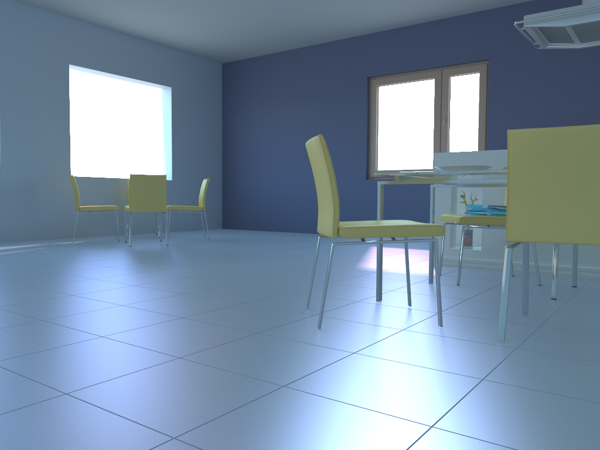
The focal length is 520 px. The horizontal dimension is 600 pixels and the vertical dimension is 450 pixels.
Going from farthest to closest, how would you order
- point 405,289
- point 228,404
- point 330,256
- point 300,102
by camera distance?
point 300,102, point 405,289, point 330,256, point 228,404

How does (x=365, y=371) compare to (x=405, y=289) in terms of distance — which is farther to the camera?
(x=405, y=289)

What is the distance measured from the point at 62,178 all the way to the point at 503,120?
4881 mm

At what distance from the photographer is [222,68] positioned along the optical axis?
7.85 metres

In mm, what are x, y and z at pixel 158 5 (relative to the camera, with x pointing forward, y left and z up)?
(5491, 1495, 2319)

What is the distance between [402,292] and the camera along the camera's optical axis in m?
2.62

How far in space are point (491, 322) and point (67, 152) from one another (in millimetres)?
5309

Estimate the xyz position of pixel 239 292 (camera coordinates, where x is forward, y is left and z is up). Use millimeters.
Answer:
(2600, 303, -339)

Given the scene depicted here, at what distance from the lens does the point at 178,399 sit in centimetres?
121

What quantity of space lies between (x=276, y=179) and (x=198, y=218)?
1300 mm

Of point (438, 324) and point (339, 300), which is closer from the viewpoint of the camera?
point (438, 324)

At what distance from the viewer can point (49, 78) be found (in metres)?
5.72

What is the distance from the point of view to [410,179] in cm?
241

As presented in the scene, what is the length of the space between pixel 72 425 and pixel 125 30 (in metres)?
6.15

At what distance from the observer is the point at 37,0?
5380mm

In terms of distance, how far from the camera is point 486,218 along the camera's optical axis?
2831mm

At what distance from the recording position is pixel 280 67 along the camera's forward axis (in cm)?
720

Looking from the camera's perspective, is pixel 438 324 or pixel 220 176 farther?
pixel 220 176

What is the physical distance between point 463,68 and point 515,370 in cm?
498

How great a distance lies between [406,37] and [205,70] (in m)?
3.02

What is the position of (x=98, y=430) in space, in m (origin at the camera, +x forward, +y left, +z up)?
(1.05, 0.41, -0.42)

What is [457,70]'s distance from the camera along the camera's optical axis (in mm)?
5811

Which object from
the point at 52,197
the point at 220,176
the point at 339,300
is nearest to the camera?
the point at 339,300
